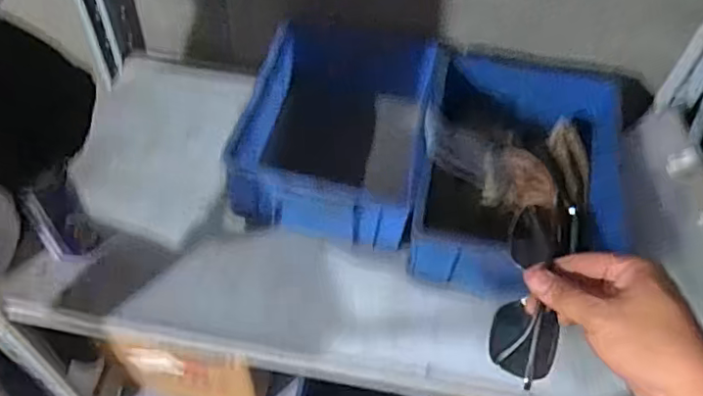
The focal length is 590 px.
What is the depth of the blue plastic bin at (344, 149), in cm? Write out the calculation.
Endpoints: (355, 29), (321, 235)
Physical span ~ 31.3 cm
Span in the image = sqrt((355 - 321)**2 + (235 - 29)**2) = 209 px
Distance from the camera = focal length * physical span / span in the image = 590 * 31.3 / 209 = 88.4 cm
